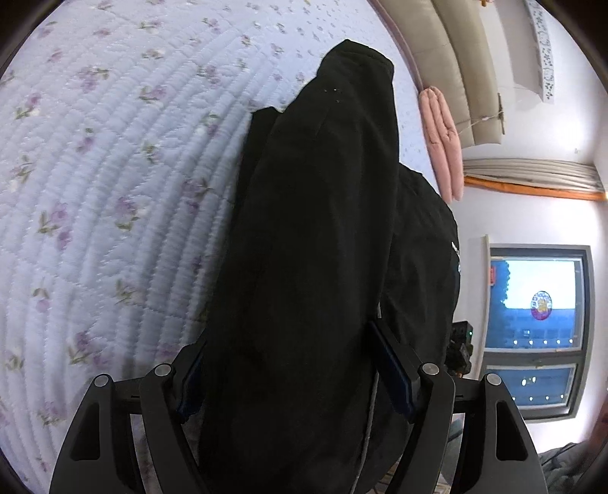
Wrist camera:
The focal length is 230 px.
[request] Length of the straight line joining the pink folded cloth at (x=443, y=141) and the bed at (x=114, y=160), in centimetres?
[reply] 125.9 centimetres
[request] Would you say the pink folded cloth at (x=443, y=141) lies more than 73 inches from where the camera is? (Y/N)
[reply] N
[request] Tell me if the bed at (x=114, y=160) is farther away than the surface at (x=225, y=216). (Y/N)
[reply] N
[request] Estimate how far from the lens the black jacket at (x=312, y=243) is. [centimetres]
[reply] I'd say 9.0 centimetres.
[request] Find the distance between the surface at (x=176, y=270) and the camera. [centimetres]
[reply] That's 9.2 centimetres.
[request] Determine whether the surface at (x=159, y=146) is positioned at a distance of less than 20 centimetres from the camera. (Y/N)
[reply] Y
